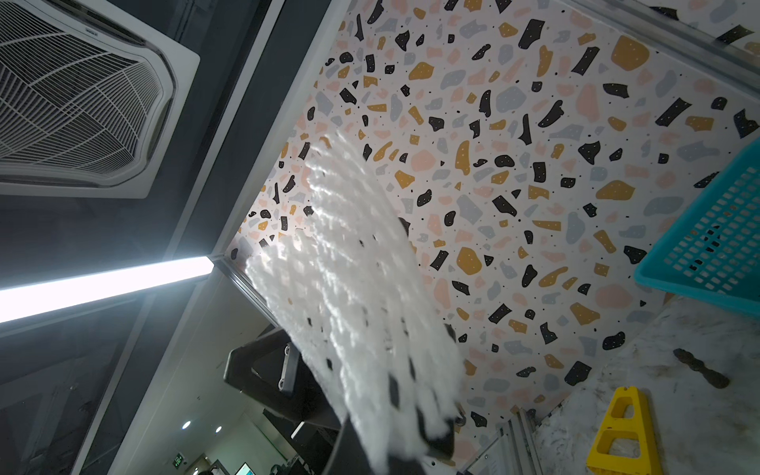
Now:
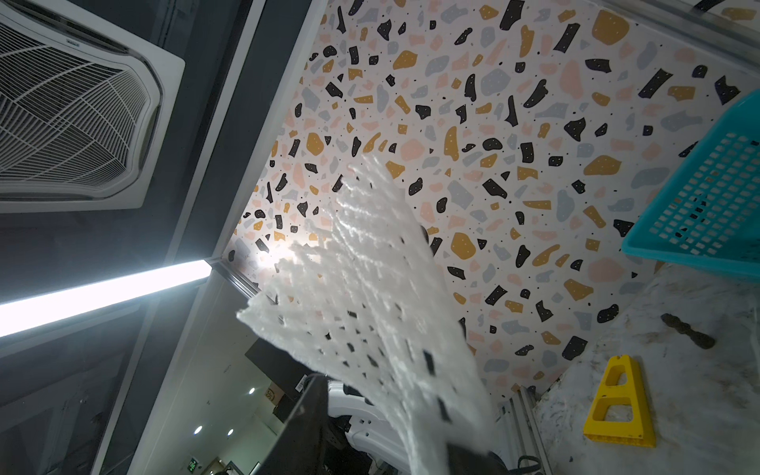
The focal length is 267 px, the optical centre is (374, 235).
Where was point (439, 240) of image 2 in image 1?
[445, 253]
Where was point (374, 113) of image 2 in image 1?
[387, 121]
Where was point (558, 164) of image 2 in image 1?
[570, 186]
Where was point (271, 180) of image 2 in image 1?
[279, 181]
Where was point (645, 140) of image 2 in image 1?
[660, 168]
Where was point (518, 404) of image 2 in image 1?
[517, 427]
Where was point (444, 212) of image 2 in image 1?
[452, 226]
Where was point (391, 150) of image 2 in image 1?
[401, 159]
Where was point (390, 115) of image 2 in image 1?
[403, 125]
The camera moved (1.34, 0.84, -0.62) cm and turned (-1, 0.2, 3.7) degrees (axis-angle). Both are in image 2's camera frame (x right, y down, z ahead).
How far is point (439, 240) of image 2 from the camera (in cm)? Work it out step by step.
Match in image 1: (445, 253)
Lens distortion: small
Corrected for the turn = (445, 253) rotated by (1, -0.2, -3.7) degrees = (445, 244)
Disparity in x = 445 - 439 = 6 px, too small to triangulate
Depth by eye ≈ 68.9 cm
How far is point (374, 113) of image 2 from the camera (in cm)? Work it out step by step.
Match in image 1: (387, 121)
Lens distortion: small
Corrected for the turn = (387, 121) rotated by (1, -0.2, -3.7) degrees = (379, 115)
Disparity in x = 379 - 374 = 5 px, too small to triangulate
Depth by eye ≈ 71.5 cm
